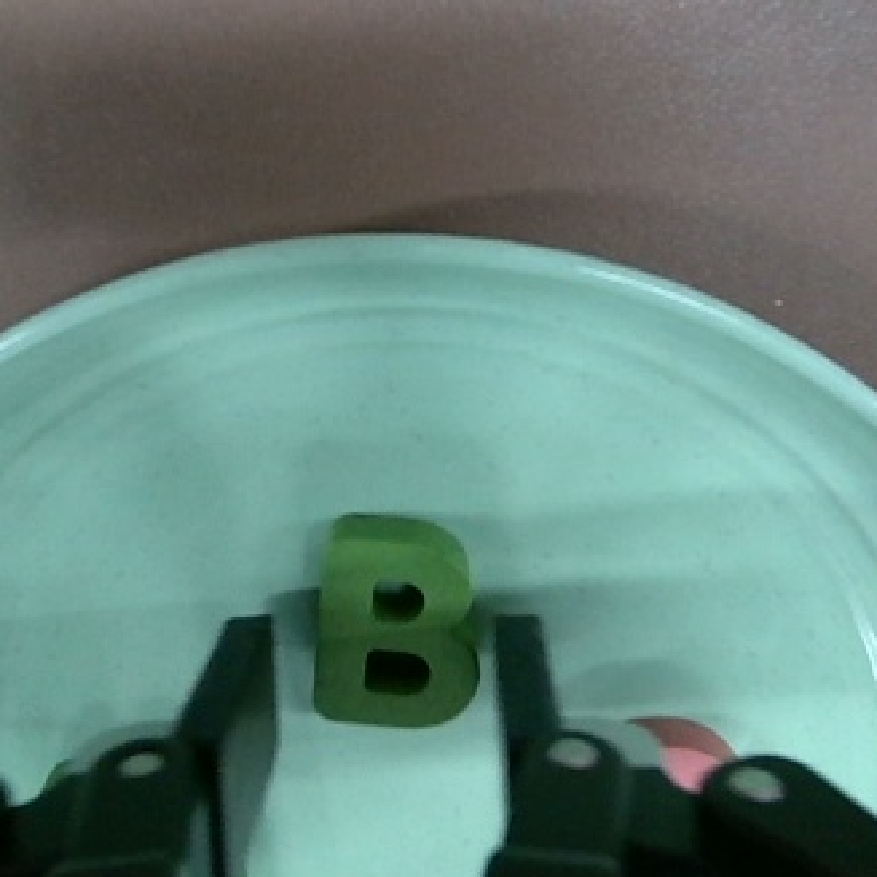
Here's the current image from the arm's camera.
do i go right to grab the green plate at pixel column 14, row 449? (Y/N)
N
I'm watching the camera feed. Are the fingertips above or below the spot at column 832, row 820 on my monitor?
above
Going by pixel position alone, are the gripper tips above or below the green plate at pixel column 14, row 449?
below
